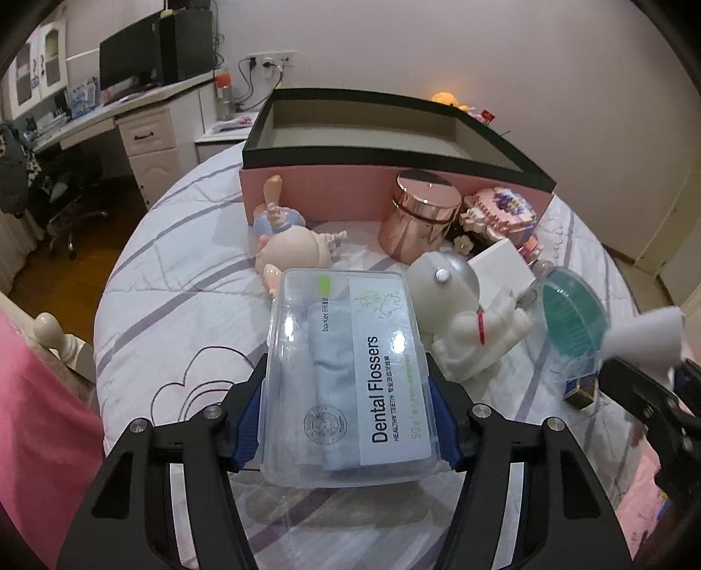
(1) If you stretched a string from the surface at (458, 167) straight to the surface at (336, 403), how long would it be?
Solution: Straight line: 17.9 cm.
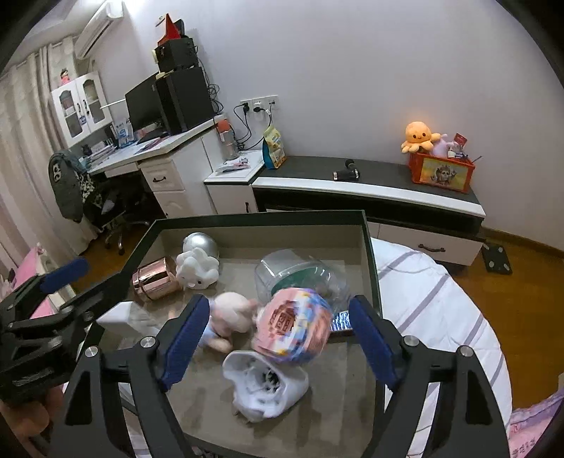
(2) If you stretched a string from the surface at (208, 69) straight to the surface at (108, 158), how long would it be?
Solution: Straight line: 125.7 cm.
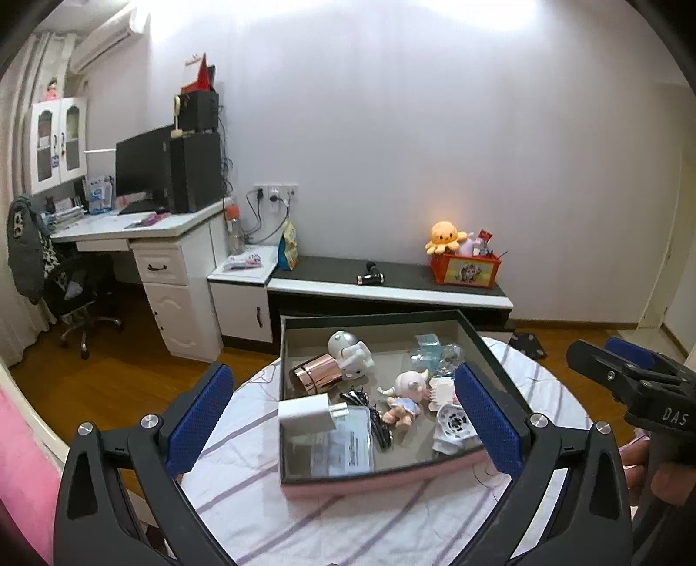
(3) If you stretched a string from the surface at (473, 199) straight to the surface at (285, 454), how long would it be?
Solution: Straight line: 143.0 cm.
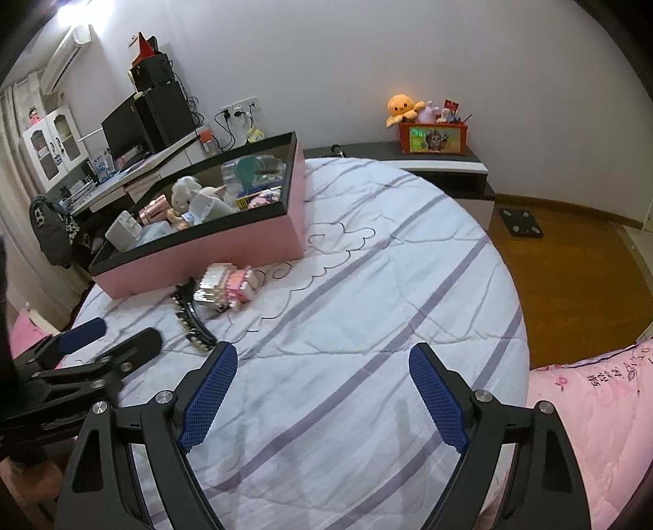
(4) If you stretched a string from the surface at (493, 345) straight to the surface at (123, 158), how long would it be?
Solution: Straight line: 233.0 cm.
